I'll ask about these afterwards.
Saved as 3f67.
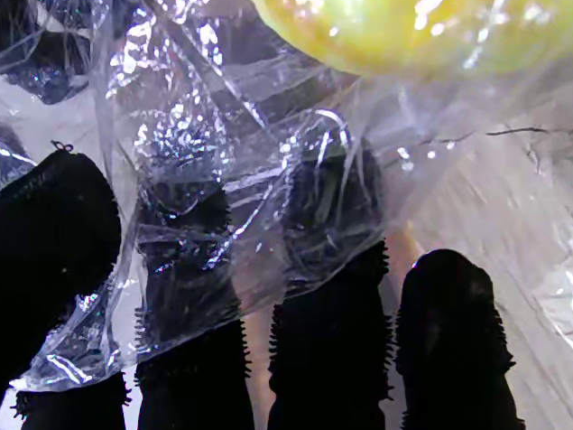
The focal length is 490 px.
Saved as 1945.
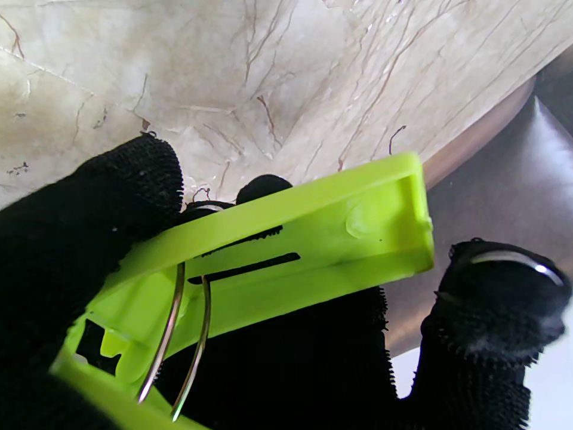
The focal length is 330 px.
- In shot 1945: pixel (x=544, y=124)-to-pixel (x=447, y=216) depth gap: 2.7in.
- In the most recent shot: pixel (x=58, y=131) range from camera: 7.3in.
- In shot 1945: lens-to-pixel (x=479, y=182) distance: 16.0in.
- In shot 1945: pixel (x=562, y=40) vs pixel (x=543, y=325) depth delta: 10.1in.
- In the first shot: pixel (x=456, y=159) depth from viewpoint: 12.9in.
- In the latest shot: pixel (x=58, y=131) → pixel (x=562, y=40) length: 17.6in.
